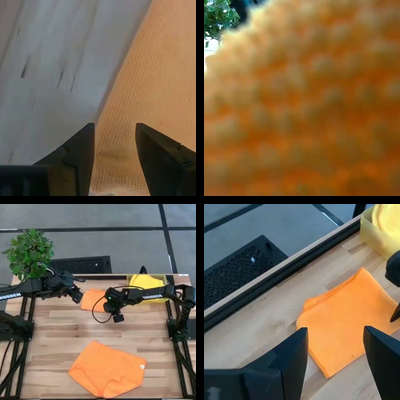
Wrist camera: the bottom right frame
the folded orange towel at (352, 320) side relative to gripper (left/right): Right
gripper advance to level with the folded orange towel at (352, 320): 24 cm
